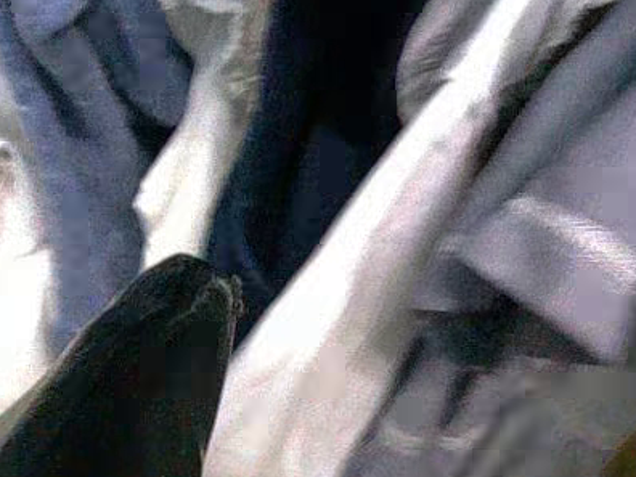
Query: From the camera, how far is pixel column 132, row 241?
Result: about 298 millimeters
Query: What is the depth value of pixel column 126, row 317?
Result: about 77 millimeters
Query: Okay, pixel column 312, row 280 versus pixel column 182, row 18: which one's closer to the camera?
Result: pixel column 312, row 280
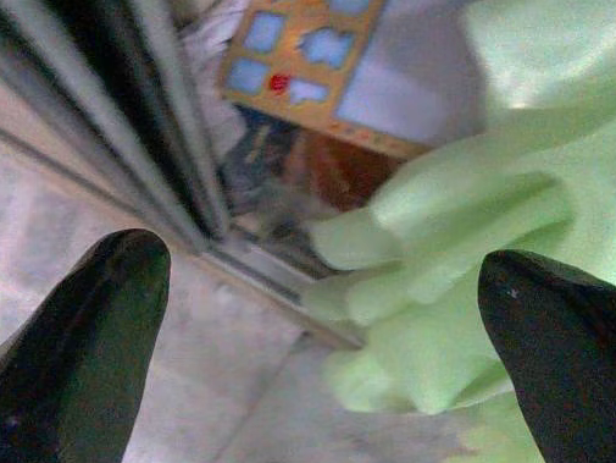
Query: From the camera, how far is pixel column 615, row 404?
Result: about 65 millimeters
Query: What is the depth value of pixel column 347, row 88?
Result: about 319 millimeters
Query: Okay, pixel column 531, row 415 versus pixel column 245, row 376: which one's closer to the camera?
Result: pixel column 531, row 415
